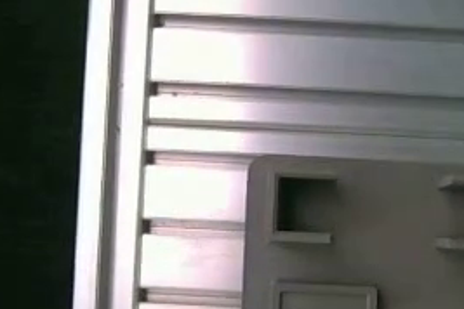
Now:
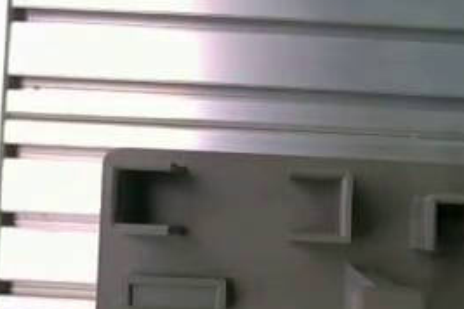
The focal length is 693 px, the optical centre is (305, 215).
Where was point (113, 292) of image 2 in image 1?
[259, 300]
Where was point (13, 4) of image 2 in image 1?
[154, 10]
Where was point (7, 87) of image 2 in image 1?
[149, 93]
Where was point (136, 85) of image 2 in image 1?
[279, 92]
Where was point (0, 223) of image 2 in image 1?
[142, 229]
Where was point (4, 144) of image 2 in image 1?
[145, 151]
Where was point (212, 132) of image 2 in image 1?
[356, 139]
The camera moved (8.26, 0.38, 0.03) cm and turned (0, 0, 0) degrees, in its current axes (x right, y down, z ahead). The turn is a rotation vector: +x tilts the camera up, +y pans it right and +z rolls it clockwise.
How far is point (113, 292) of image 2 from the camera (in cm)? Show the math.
In image 1: (259, 300)
Lens distortion: small
With the camera's turn undone = (259, 300) rotated by (0, 0, 0) degrees = (259, 300)
Parallax in x = 259 − 113 = 146 px
Pixels from centre = 259 − 305 = -46 px
Depth = (focal length × move right − pixels from centre × move ahead) ÷ parallax = (693 × 8.26 − (-46) × 0.03) ÷ 146 = (5724.18 − (-1.38)) ÷ 146 = 5725.56 ÷ 146 = 39.2 cm
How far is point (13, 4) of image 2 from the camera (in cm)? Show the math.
In image 1: (154, 10)
Lens distortion: small
With the camera's turn undone = (154, 10) rotated by (0, 0, 0) degrees = (154, 10)
Parallax in x = 154 − 13 = 141 px
Pixels from centre = 154 − 305 = -151 px
Depth = (focal length × move right − pixels from centre × move ahead) ÷ parallax = (693 × 8.26 − (-151) × 0.03) ÷ 141 = (5724.18 − (-4.53)) ÷ 141 = 5728.71 ÷ 141 = 40.6 cm
